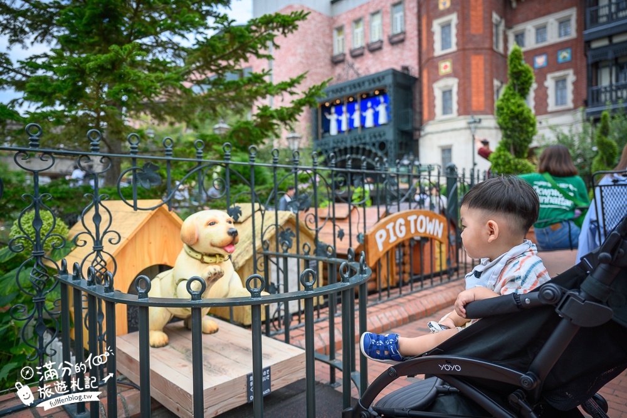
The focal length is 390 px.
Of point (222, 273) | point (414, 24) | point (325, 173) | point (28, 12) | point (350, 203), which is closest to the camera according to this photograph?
point (222, 273)

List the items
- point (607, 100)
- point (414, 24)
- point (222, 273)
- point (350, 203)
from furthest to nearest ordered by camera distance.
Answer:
point (414, 24)
point (607, 100)
point (350, 203)
point (222, 273)

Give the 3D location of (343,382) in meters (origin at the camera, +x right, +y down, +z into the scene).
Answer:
(0.13, 0.75, 1.68)

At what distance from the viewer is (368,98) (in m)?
20.0

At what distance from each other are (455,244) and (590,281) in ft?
15.0

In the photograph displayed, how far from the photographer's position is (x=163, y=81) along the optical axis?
4211 mm

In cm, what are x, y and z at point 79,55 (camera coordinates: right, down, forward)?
(-257, -169, 431)

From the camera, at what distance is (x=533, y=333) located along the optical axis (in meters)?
1.18

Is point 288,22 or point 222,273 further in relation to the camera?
point 288,22

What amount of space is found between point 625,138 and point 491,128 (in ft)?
15.7

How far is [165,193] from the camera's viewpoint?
5016mm

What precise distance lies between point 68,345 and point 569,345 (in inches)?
93.3

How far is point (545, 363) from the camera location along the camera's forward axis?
1146mm

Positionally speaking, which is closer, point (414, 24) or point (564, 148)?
point (564, 148)

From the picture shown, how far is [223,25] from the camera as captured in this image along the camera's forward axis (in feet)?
15.2

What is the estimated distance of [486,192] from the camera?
1.46 m

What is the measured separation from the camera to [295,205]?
328 centimetres

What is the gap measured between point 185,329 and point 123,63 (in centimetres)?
270

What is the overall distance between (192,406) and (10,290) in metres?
1.52

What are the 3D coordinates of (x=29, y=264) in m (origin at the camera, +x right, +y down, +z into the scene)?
(-2.02, 0.39, 2.78)

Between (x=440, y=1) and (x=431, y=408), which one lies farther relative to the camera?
(x=440, y=1)

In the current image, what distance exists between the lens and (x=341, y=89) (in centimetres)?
2042

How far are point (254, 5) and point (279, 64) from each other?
4.31 metres
